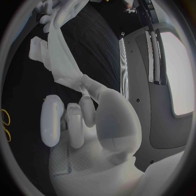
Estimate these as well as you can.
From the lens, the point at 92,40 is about 2.6 feet away.
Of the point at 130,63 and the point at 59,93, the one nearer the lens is the point at 59,93.
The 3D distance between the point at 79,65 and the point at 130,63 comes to 5.2 feet.
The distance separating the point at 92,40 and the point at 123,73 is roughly 3.9 feet.
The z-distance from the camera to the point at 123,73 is 4.9 feet.
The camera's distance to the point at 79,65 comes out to 2.1 feet.
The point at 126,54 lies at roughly 5.1 feet from the camera.
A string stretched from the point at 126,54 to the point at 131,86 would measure 3.3 feet.
